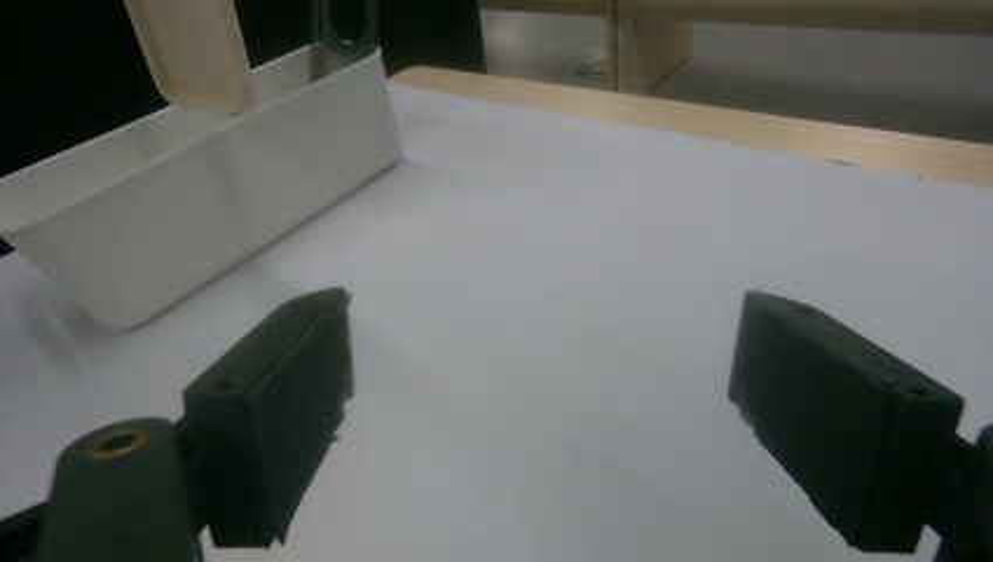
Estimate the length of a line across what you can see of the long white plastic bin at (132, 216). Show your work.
Physical size ≈ 25.6 cm
Edges: (39, 264), (392, 112)
Apparent size = √((392 - 39)² + (264 - 112)²) = 384 px
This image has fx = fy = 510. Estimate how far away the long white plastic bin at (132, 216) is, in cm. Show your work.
Distance from the camera = focal length × physical size / apparent size = 510 × 25.6 / 384 = 34.0 cm
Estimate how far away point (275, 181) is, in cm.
37.4
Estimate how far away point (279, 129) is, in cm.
36.1
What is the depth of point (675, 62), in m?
2.123
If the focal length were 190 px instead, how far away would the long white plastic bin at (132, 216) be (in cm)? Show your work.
Distance from the camera = focal length × physical size / apparent size = 190 × 25.6 / 384 = 12.7 cm
